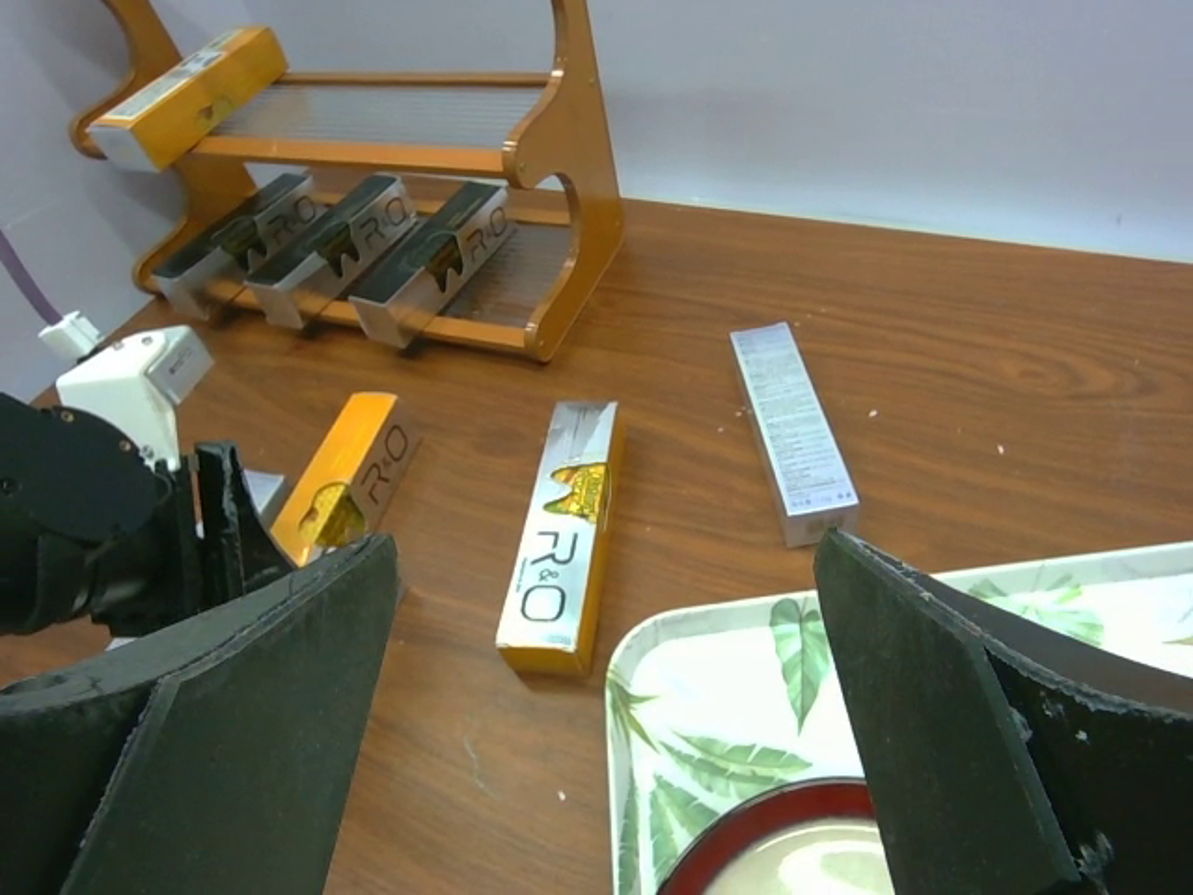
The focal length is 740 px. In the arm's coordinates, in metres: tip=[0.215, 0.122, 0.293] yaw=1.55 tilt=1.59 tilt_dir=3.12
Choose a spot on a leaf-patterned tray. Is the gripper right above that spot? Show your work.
Leaf-patterned tray: pixel (729, 690)
Going straight down, the gripper lands at: (704, 851)
Offset right in the picture ≈ 0.019 m
Offset up in the picture ≈ 0.086 m
Picture right, in the arm's axes = (cos(yaw), sin(yaw)) = (cos(1.55), sin(1.55)) = (0.021, 1.000)
Picture up, in the arm's axes = (-sin(yaw), cos(yaw)) = (-1.000, 0.021)
Move = offset right × picture right + offset up × picture up = 0.019 × (0.021, 1.000) + 0.086 × (-1.000, 0.021) = (-0.086, 0.021) m
Goal = tip + move = (0.215, 0.122) + (-0.086, 0.021) = (0.129, 0.143) m
Distance to move = √((-0.086)² + 0.021²) = 0.089 m
Lined up (within 0.02 m)? 0.089 ≥ 0.02, so no
